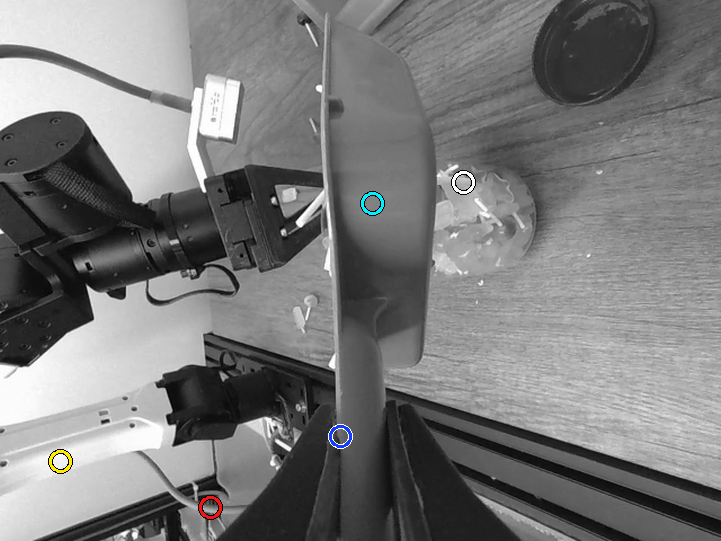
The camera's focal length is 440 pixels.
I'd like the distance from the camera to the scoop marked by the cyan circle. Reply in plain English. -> 9.3 cm from the camera.
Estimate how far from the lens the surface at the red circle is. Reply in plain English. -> I'd say 44.8 cm.
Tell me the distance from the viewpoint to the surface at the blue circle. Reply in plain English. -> 7.5 cm.
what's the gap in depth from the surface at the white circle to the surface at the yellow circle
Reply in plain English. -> That's about 17.7 cm.
